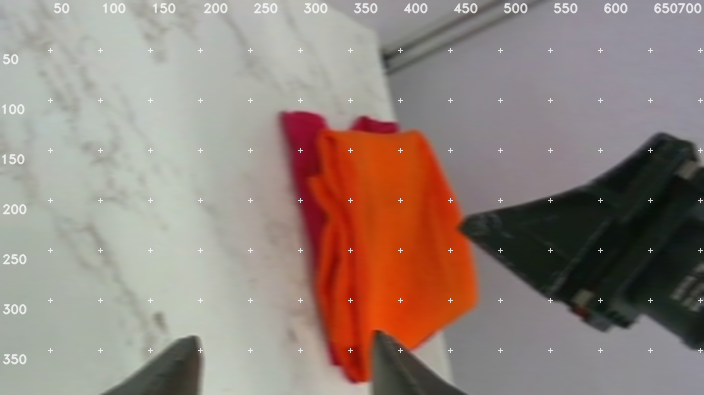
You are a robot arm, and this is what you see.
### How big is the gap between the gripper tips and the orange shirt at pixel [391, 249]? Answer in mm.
361 mm

